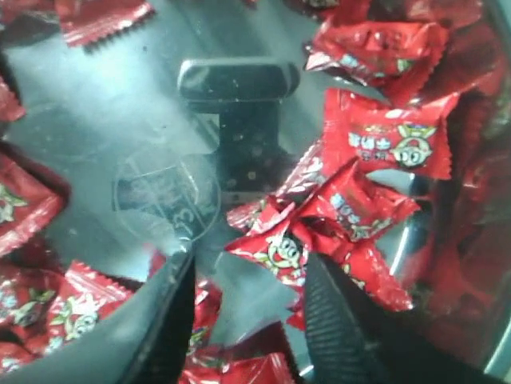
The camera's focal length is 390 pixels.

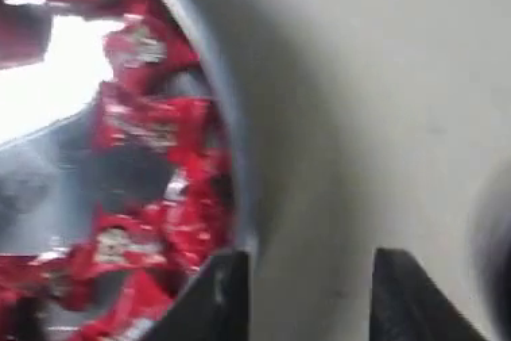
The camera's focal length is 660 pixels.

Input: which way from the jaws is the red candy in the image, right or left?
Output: left
